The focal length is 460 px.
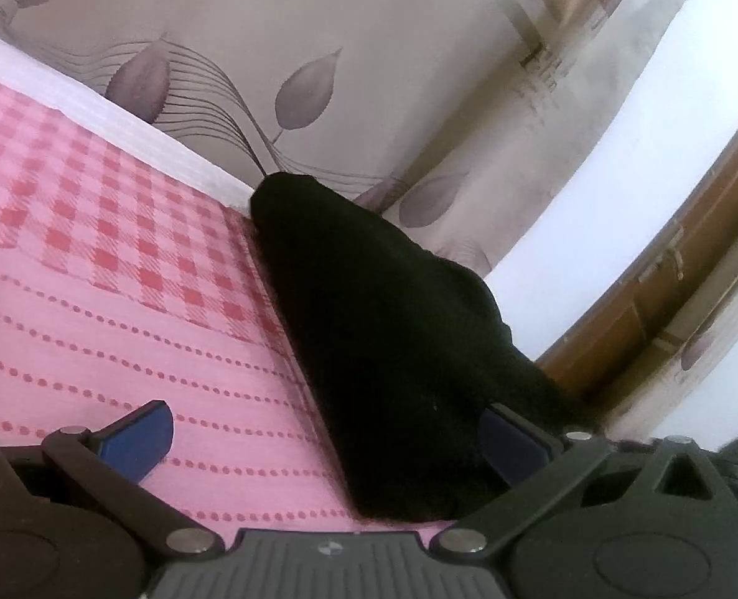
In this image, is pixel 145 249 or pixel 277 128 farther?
pixel 277 128

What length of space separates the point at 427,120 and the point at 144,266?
1.274 ft

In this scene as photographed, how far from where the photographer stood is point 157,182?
309 millimetres

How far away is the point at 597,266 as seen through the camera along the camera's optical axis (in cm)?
93.0

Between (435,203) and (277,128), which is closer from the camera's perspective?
(277,128)

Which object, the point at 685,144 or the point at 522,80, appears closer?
the point at 522,80

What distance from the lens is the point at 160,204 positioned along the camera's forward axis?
28.8 centimetres

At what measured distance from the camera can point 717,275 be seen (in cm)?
130.1

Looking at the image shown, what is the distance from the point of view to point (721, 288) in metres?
1.271

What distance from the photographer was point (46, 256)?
166mm

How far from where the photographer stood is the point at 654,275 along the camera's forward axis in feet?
3.631

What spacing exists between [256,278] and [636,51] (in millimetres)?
660

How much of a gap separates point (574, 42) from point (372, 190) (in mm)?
308

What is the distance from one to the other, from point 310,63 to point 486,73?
217mm

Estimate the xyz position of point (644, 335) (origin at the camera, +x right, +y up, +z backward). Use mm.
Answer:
(916, -120, -1349)

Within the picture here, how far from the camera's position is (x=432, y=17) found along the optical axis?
42.4 centimetres

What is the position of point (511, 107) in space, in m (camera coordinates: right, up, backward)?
(0.168, 0.219, -0.489)

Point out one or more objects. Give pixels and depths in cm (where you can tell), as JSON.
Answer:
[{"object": "white mattress", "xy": [160, 136], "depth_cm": 37.1}, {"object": "black garment", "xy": [397, 329]}]
